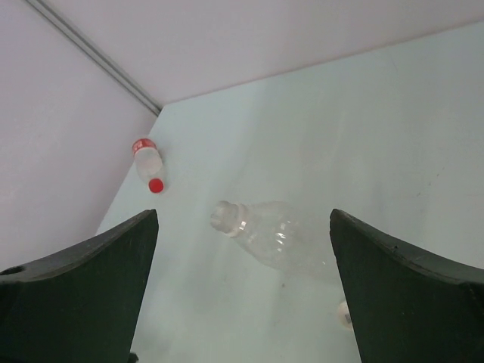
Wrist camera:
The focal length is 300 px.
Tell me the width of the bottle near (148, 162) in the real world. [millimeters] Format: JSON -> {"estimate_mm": 63}
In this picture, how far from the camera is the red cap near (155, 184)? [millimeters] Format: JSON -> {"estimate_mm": 663}
